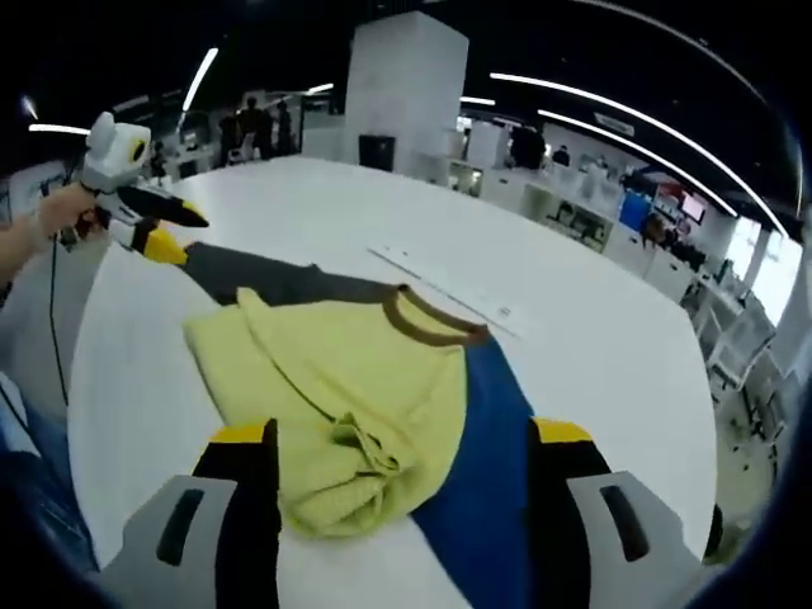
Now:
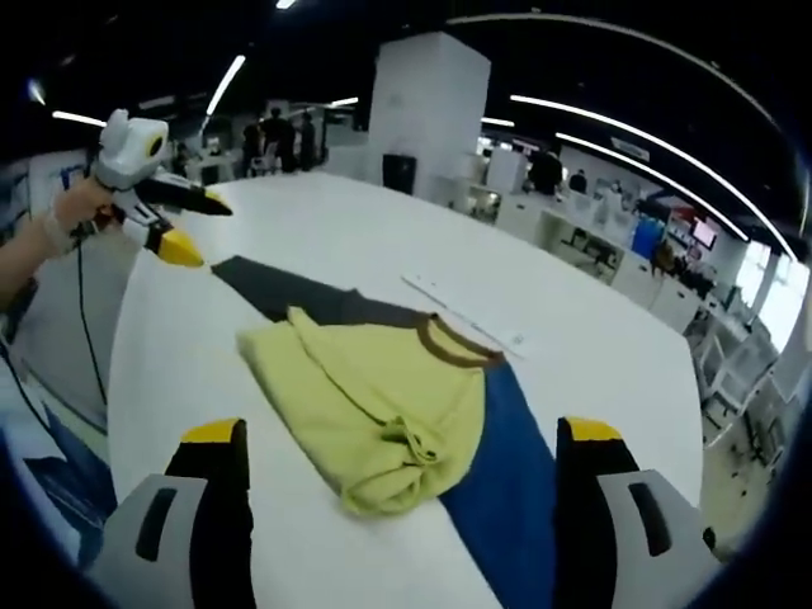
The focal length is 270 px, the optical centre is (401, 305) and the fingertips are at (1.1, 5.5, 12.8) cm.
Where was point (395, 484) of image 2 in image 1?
[348, 500]
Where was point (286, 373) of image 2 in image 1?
[228, 362]
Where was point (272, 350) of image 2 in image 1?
[215, 337]
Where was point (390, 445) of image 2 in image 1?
[340, 450]
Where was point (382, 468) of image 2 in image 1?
[332, 479]
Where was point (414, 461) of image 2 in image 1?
[371, 470]
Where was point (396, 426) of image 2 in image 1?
[345, 426]
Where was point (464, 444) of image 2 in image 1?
[440, 446]
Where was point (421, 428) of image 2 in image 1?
[383, 425]
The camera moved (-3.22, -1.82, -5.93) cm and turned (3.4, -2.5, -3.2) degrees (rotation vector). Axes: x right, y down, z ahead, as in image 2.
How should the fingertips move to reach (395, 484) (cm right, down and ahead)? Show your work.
Same point in image 1: (348, 500)
Lens distortion: too large to triangulate
Depth by eye ≈ 19.8 cm
Right of the camera ≈ -0.5 cm
Down from the camera ≈ 15.6 cm
Offset = (right, down, depth) − fingertips = (-0.5, 15.6, 19.8) − (1.1, 5.5, 12.8) = (-1.6, 10.1, 7.0) cm
Is that point where the fingertips would close? no
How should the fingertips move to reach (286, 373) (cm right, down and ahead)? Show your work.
Same point in image 1: (228, 362)
Lens distortion: too large to triangulate
Depth by eye ≈ 29.1 cm
Right of the camera ≈ -13.6 cm
Down from the camera ≈ 8.1 cm
Offset = (right, down, depth) − fingertips = (-13.6, 8.1, 29.1) − (1.1, 5.5, 12.8) = (-14.7, 2.6, 16.3) cm
Is that point where the fingertips would close? no
